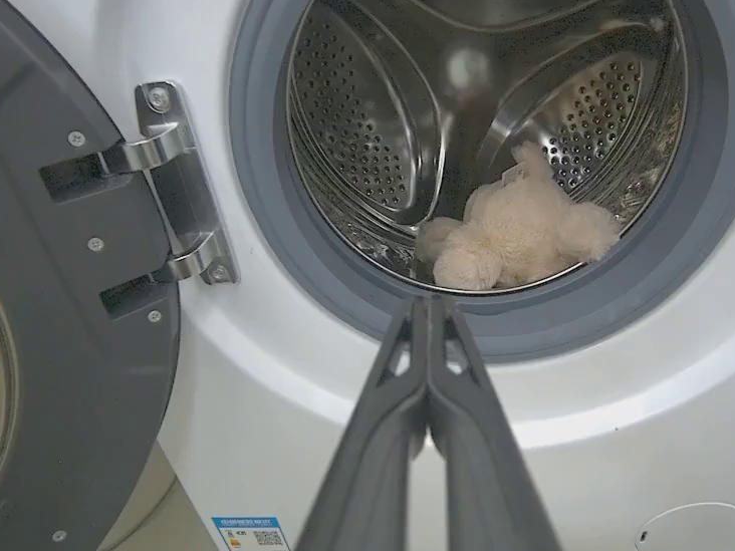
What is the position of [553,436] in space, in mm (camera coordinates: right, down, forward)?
(158, 139, 404)

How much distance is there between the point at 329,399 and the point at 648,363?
26.5 cm

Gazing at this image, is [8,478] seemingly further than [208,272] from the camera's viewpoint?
No

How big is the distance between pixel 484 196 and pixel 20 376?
389 mm

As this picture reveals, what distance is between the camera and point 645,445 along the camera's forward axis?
15.32 inches

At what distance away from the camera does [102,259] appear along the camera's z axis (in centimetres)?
29.8

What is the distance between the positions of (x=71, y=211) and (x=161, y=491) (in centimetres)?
57.4

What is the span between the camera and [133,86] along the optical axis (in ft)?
1.038

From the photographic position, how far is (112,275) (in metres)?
0.304

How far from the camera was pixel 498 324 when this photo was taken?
406 millimetres

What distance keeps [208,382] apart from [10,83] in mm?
245

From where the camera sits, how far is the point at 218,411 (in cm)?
43.1

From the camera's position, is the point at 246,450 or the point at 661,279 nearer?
the point at 661,279

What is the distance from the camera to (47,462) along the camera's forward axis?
0.310 metres

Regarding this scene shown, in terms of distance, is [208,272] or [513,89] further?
[513,89]

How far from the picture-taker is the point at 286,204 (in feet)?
1.143

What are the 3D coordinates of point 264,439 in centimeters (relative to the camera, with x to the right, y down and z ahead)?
(-8.9, 14.3, 44.2)

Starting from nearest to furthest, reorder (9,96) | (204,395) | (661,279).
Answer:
(9,96), (661,279), (204,395)

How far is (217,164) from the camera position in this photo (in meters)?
0.340

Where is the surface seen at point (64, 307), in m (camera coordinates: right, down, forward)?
(-0.165, 0.018, 0.292)

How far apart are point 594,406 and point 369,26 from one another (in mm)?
522

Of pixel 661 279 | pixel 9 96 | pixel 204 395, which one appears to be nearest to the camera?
pixel 9 96

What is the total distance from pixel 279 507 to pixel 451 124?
50.8cm
